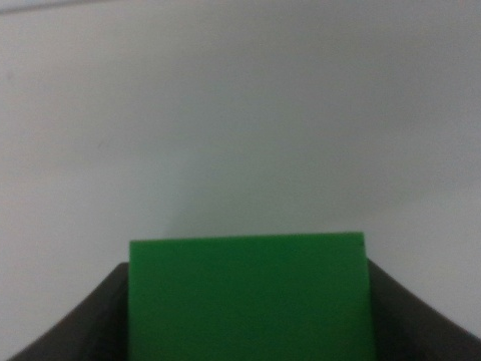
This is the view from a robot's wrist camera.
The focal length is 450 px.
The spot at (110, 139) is 0 in above the table.
